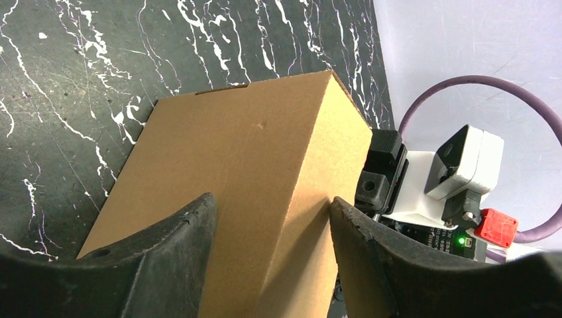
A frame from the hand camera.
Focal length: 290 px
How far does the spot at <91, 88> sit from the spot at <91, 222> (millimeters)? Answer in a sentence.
Taking depth into account, the spot at <91, 222> and the spot at <91, 88> are 107 mm apart.
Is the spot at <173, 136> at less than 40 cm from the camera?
Yep.
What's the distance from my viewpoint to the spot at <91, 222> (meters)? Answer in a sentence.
Seen from the camera, the spot at <91, 222> lies at a depth of 0.229 m.
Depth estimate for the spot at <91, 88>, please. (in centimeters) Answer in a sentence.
The camera is separated from the spot at <91, 88> by 22.5 cm.
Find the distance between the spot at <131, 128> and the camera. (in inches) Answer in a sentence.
Along the camera's viewing axis, the spot at <131, 128> is 9.8 in out.
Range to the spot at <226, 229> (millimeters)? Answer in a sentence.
The spot at <226, 229> has a depth from the camera of 136 mm.
